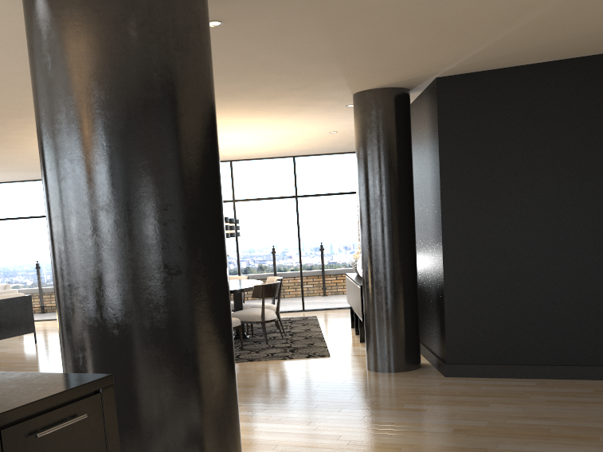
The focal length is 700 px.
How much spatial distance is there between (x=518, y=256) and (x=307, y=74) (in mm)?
2426

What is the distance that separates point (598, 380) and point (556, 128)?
7.21ft

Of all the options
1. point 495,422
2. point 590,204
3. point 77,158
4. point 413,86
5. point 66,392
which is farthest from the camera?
point 413,86

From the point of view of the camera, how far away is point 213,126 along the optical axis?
364 cm

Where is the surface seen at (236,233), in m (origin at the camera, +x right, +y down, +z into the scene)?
(-0.97, 0.12, 10.51)

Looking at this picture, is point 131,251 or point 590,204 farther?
point 590,204

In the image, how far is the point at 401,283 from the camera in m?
6.87

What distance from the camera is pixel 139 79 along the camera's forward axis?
3.34 metres

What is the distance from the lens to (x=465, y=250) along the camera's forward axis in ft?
21.2

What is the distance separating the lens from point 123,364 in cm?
329

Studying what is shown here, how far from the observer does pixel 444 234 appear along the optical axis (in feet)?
21.4

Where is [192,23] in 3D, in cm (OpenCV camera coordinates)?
(-53, -96, 353)

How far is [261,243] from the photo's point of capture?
12.5 m

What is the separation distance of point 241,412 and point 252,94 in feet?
9.67

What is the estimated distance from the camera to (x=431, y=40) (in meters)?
5.23

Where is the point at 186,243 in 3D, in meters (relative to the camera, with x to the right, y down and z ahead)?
(-0.56, 0.09, 3.43)

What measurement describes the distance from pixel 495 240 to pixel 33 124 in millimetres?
4826

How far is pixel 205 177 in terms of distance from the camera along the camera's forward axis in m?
3.53

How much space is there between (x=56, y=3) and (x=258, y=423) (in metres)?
3.29

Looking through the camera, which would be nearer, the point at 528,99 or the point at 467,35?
the point at 467,35

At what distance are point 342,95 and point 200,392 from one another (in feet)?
14.3

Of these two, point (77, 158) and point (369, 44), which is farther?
point (369, 44)

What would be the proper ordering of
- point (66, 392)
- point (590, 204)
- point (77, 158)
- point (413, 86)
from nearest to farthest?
point (66, 392), point (77, 158), point (590, 204), point (413, 86)
